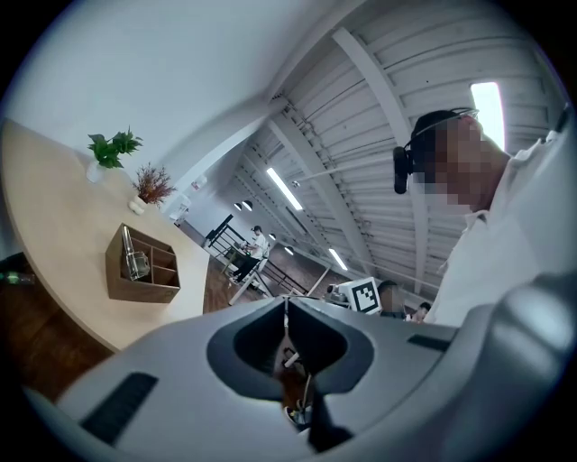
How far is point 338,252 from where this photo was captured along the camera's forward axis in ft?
14.667

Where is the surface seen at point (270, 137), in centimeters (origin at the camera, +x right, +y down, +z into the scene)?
(-37.1, -199.7, 260.2)

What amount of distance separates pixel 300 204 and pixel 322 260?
8.193ft

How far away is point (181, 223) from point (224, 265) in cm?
184.8

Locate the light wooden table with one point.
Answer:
(54, 208)

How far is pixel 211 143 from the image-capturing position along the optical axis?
1.297 metres

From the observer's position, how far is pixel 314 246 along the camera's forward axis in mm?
4643

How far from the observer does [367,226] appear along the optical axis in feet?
9.281

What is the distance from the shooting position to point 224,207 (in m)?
3.975

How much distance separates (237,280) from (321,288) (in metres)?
2.609

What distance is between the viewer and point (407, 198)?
5.439 feet

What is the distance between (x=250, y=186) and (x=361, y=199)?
3226 mm

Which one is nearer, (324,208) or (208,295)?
(208,295)

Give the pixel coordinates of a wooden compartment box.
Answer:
(135, 290)

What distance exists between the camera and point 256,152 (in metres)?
3.407

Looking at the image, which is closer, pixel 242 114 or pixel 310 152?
pixel 242 114

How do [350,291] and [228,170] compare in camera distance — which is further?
[228,170]

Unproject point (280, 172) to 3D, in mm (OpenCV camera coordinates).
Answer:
(-195, -1536, 3489)

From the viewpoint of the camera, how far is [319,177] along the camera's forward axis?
2.318 metres
